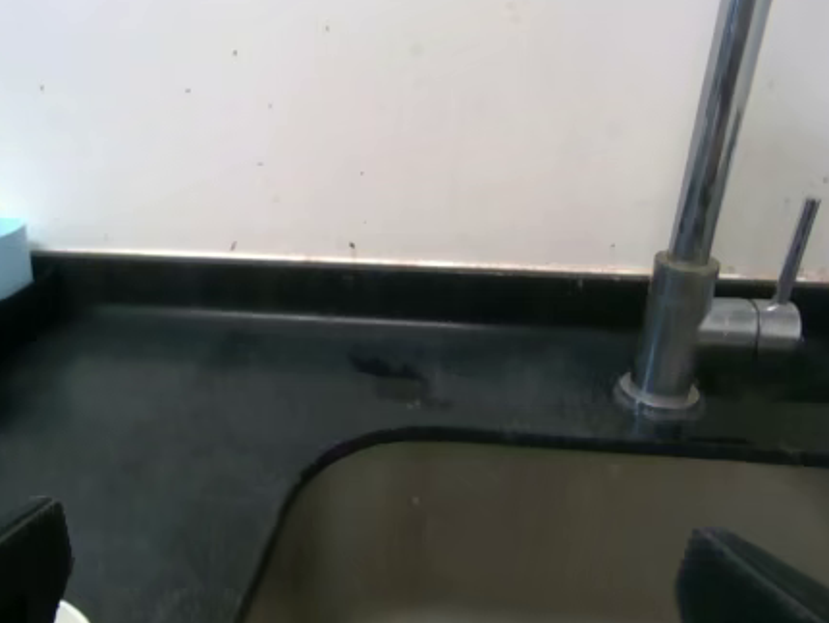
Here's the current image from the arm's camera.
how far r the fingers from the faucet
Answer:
~341 millimeters
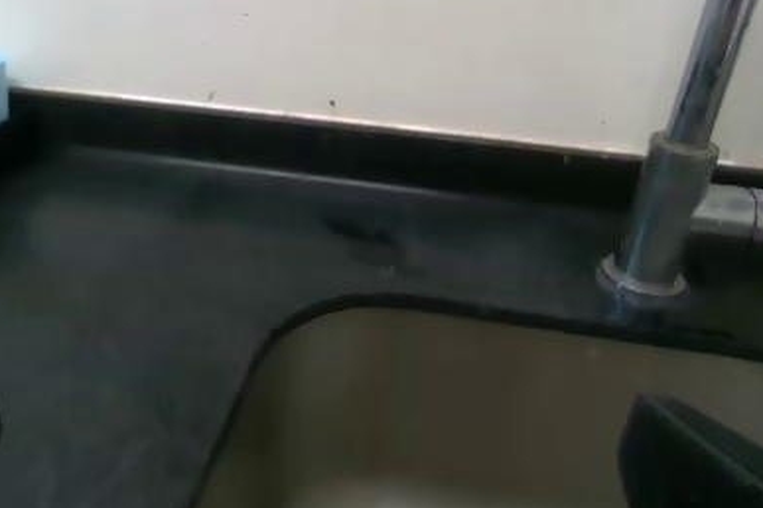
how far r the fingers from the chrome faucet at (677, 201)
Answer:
~348 millimeters
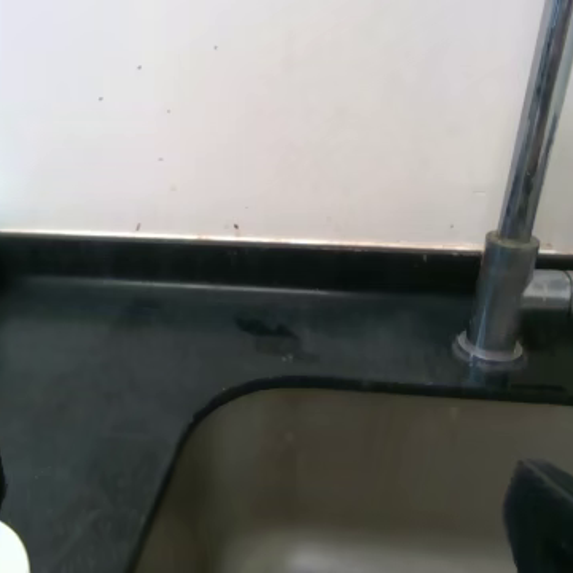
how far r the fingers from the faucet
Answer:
~341 millimeters
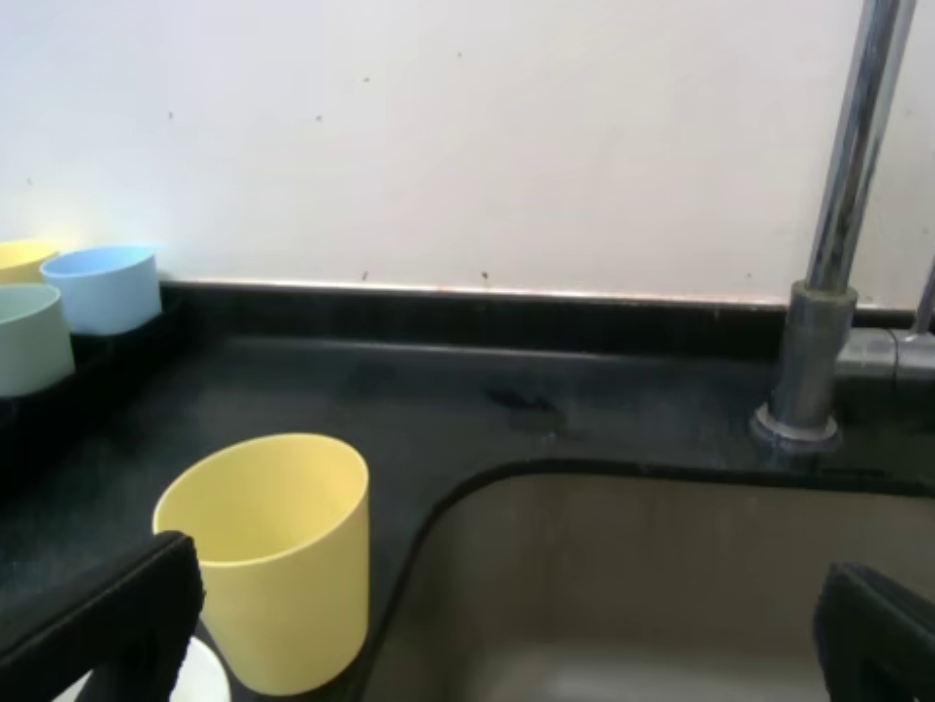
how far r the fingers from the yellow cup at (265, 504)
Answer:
~207 millimeters
